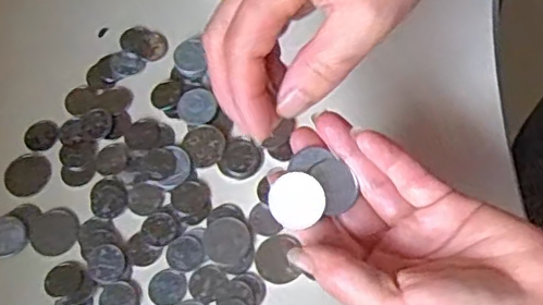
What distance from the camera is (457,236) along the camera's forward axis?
259 mm

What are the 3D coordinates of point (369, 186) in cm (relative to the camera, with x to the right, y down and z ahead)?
(4.3, 1.5, 28.0)

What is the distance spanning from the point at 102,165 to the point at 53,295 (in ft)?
0.239

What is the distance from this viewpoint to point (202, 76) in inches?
14.25

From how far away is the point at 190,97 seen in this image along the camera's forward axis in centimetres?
35.4

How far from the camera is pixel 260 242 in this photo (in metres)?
0.325

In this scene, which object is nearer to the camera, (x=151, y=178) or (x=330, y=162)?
(x=330, y=162)

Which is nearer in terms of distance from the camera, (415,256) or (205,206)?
(415,256)

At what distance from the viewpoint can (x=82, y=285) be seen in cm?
32.0

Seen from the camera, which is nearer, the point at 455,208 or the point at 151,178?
the point at 455,208

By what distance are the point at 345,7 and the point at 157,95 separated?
0.505 feet

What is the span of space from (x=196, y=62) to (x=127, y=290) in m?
0.132

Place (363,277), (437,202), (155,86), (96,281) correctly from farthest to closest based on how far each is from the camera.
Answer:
(155,86), (96,281), (437,202), (363,277)

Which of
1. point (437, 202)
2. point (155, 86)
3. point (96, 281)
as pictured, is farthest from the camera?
point (155, 86)

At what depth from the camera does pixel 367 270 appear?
0.246 metres

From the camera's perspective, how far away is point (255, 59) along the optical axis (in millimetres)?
248

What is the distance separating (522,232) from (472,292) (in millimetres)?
36

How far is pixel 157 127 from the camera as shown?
354 mm

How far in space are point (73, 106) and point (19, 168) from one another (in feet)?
0.149

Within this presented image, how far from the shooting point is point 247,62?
0.248 meters

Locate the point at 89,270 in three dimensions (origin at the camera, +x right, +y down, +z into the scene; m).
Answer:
(-0.093, 0.060, 0.323)

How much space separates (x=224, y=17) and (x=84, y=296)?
6.22 inches

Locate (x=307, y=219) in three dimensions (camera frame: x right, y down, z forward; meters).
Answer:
(0.016, 0.029, 0.275)
